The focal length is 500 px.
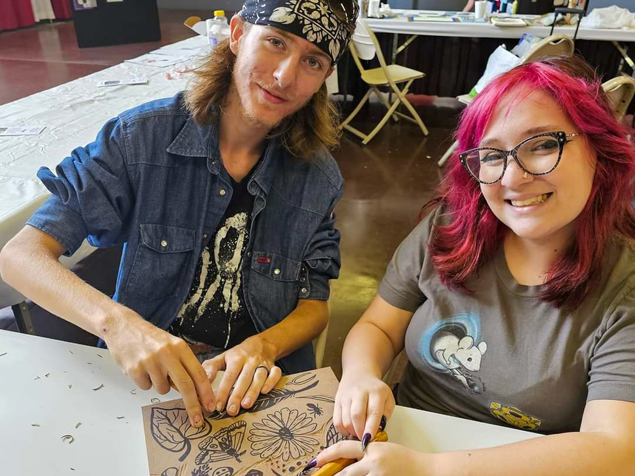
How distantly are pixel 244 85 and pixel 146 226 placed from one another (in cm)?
42

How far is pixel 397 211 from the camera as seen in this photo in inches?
143

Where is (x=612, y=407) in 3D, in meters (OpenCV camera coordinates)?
(0.49, 0.28, 0.84)

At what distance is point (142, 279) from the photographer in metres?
1.26

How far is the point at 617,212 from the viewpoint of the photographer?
972 mm

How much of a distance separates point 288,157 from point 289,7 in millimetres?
370

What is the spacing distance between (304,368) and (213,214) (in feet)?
1.58

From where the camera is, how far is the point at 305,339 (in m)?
1.27

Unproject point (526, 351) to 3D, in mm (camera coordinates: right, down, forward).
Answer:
(408, 222, 983)

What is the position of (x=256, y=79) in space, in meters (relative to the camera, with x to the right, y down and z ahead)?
(-0.15, -0.38, 1.20)

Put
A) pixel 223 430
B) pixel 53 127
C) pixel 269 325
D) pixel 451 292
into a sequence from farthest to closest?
pixel 53 127 → pixel 269 325 → pixel 451 292 → pixel 223 430

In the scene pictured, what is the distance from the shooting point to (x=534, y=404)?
0.97 m

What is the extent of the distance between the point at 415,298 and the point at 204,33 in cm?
310

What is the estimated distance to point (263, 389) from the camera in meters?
0.94

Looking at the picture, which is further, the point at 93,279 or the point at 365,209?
the point at 365,209

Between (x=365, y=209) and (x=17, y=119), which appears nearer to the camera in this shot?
(x=17, y=119)

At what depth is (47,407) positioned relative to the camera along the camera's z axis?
89 centimetres

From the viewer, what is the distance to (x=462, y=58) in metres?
5.09

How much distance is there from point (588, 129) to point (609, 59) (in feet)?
15.6

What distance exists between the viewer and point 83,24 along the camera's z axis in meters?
6.00

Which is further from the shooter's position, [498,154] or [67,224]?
[67,224]

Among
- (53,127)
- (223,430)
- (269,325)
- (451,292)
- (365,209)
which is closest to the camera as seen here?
(223,430)

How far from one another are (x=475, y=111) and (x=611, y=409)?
59 centimetres
